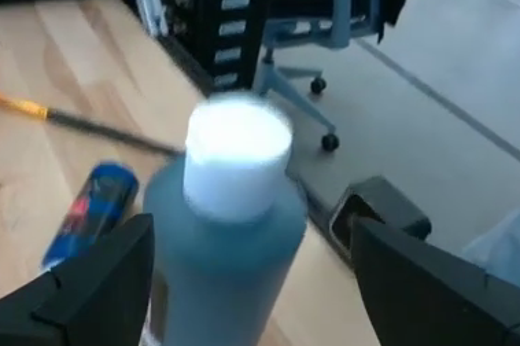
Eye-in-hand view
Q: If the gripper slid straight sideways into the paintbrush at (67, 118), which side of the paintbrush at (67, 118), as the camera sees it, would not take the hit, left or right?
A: Left
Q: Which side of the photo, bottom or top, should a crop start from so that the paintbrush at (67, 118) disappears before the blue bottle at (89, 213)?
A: Top
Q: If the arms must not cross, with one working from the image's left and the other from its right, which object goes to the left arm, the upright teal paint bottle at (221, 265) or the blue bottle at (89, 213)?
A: The blue bottle
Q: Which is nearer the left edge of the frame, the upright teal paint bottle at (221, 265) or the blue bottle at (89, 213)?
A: The blue bottle
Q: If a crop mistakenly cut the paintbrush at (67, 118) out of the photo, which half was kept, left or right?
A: Right
